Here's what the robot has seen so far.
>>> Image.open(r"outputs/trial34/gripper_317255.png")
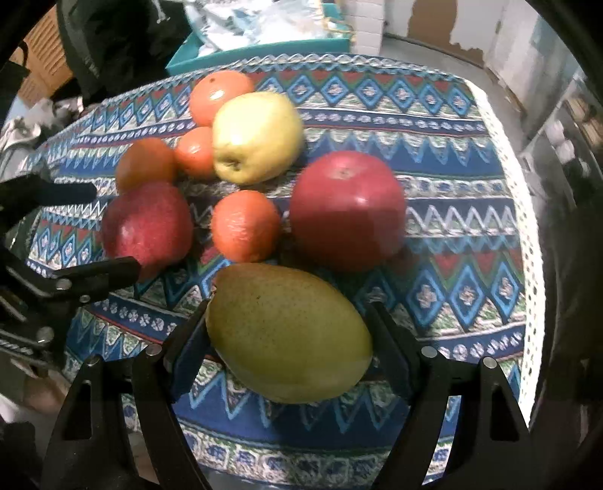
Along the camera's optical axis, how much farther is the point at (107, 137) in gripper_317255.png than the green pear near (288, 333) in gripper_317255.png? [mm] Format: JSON {"result_mm": 156}
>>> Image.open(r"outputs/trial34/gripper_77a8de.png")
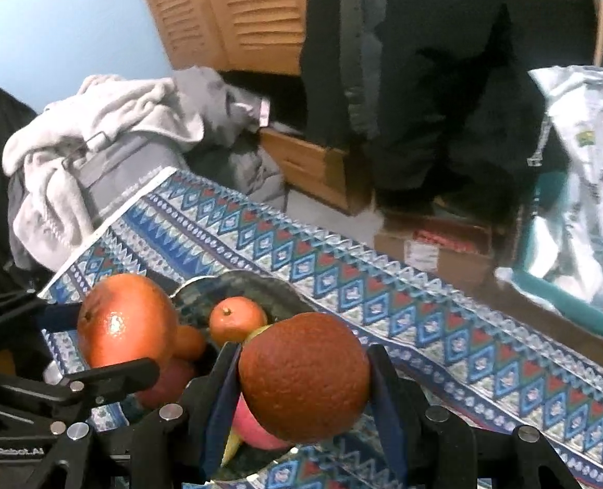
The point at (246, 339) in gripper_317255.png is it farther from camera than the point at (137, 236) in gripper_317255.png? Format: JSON {"result": false}
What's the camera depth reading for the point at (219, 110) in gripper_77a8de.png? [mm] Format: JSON {"result_mm": 773}
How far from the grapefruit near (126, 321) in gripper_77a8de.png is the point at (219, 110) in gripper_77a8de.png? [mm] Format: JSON {"result_mm": 747}
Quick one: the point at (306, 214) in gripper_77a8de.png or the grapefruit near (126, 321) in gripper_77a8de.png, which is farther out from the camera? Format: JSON {"result": "point at (306, 214) in gripper_77a8de.png"}
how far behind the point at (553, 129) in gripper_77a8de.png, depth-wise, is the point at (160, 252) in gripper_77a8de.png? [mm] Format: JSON {"result_mm": 181}
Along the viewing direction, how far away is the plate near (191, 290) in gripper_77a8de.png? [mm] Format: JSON {"result_mm": 386}
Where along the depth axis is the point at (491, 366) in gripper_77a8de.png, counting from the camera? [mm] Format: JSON {"result_mm": 271}
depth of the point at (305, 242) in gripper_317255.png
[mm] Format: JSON {"result_mm": 126}
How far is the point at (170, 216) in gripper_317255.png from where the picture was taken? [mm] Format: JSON {"result_mm": 133}
